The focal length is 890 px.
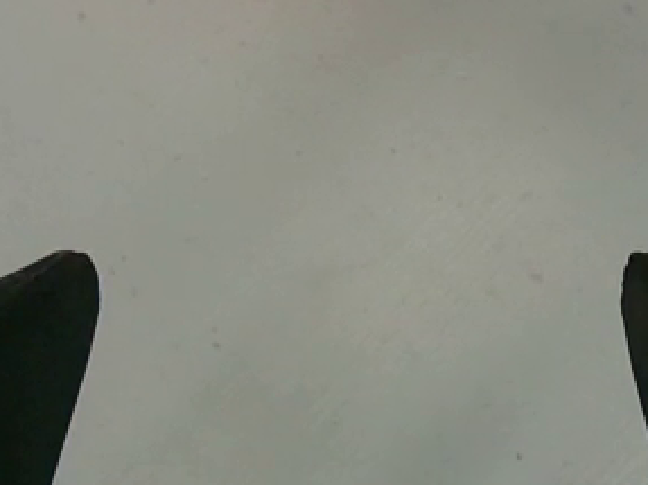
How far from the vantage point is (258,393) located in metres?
0.39

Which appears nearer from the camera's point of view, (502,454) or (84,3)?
(502,454)

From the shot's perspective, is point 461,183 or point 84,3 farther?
point 84,3

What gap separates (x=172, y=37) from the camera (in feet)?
1.42

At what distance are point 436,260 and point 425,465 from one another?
0.290ft

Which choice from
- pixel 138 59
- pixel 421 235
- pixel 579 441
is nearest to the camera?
pixel 579 441

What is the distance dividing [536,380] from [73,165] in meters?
0.23

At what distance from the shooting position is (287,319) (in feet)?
1.30

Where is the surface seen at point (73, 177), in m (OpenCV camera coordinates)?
(-0.116, -0.031, 0.419)

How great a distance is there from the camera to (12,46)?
43.7 centimetres

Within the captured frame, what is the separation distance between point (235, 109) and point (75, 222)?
9.0 centimetres

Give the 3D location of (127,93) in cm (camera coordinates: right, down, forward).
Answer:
(-9.4, -7.2, 42.7)

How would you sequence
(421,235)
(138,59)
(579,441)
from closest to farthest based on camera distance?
1. (579,441)
2. (421,235)
3. (138,59)

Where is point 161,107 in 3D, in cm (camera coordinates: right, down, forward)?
(-7.7, -6.5, 42.4)

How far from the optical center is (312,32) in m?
0.43

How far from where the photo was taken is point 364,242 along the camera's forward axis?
40.2cm

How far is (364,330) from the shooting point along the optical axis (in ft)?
1.29

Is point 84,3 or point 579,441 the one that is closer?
point 579,441

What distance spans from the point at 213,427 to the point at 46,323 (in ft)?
0.86

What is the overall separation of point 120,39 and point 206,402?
18.1cm

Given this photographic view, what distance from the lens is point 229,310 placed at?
1.311 feet

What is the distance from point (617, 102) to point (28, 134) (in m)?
0.28

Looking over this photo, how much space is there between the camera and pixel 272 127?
1.371ft
